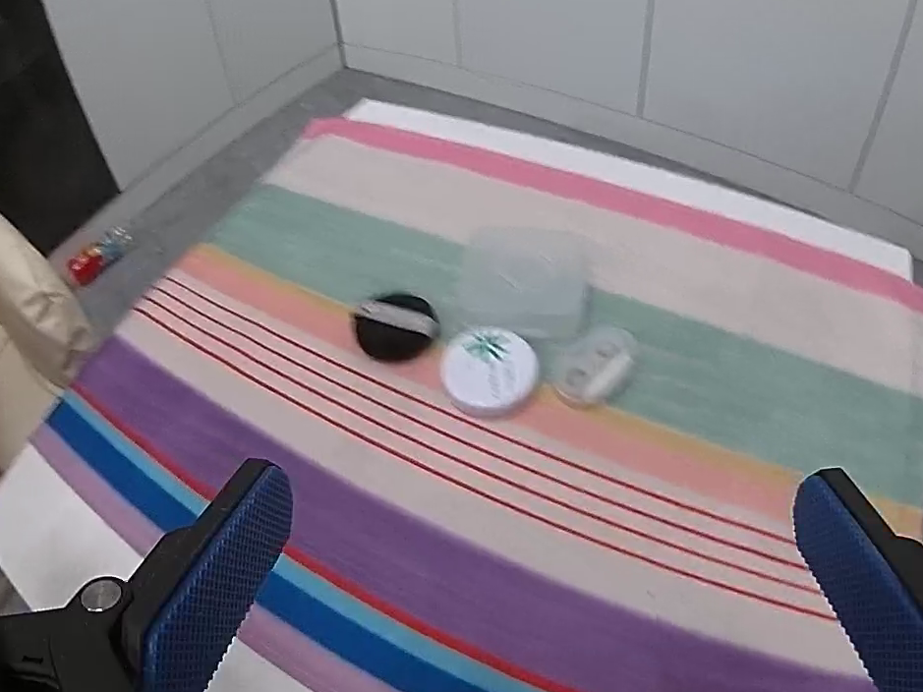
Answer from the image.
Input: Could a parallel gripper set to 0.031 meters close around the black round compact located at x=397, y=324? Reply YES or NO.
Output: NO
Input: How far is the black round compact located at x=397, y=324 located from the striped cloth located at x=583, y=608? Report lengths in meters. Tell me briefly.
Output: About 0.205 meters apart.
Input: Ranking the striped cloth located at x=583, y=608 and the black round compact located at x=397, y=324 by distance from the camera, which comes out farther? Answer in a sentence.
Output: It would be the black round compact.
